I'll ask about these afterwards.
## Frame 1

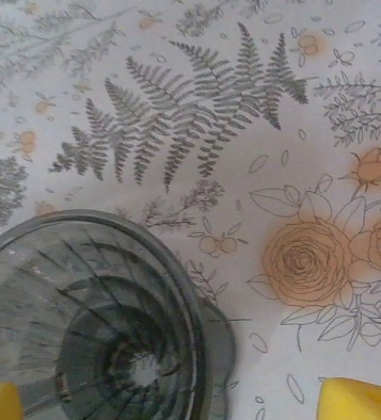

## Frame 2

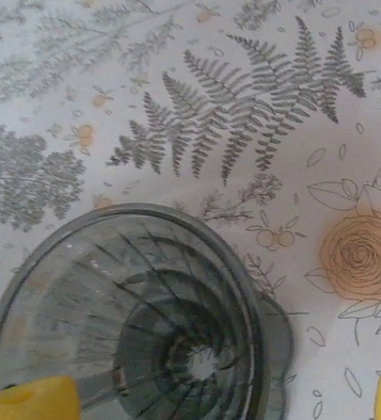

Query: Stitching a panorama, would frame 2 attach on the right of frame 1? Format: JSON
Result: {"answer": "no"}
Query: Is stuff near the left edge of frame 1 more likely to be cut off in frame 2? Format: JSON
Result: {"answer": "no"}
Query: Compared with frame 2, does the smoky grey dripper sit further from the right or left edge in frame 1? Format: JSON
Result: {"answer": "right"}
